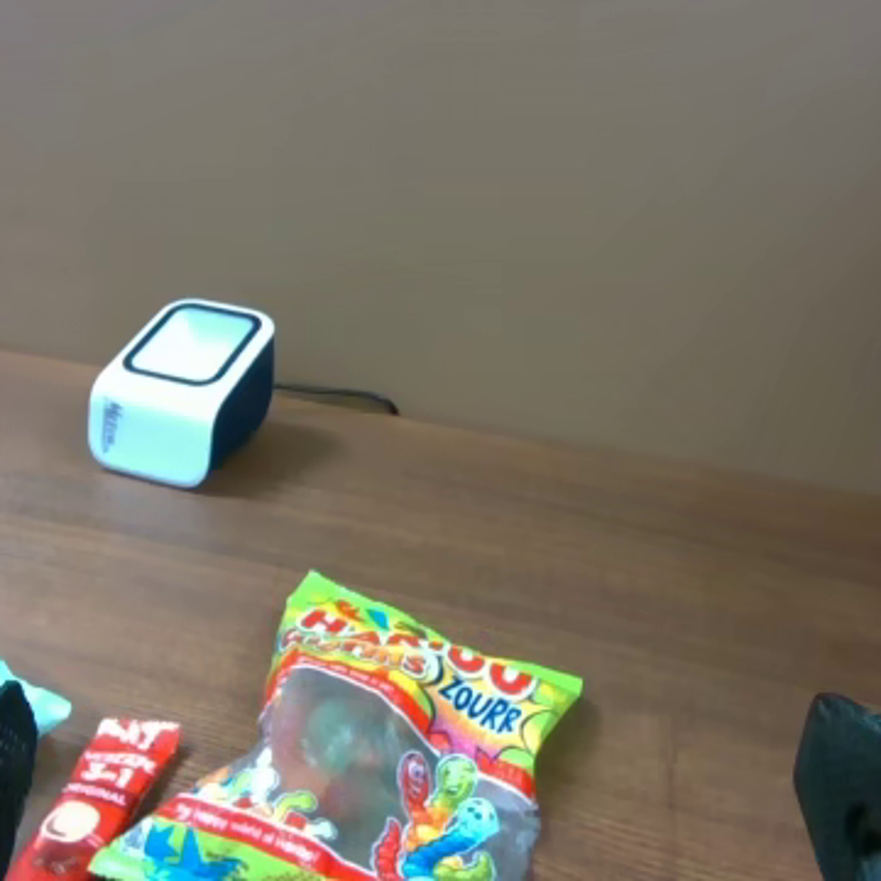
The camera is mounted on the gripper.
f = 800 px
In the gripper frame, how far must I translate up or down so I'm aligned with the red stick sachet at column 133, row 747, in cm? Down: 16.5cm
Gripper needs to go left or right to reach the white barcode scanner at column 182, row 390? Left
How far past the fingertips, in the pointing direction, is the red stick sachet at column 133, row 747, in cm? 15.6cm
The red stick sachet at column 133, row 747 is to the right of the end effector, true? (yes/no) No
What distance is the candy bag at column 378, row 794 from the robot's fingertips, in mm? 201mm
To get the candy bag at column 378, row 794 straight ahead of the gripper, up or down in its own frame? Down
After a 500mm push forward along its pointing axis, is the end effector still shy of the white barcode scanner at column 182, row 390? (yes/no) No
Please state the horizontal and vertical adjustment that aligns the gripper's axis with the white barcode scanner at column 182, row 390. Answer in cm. Left: 14.9cm and down: 10.8cm
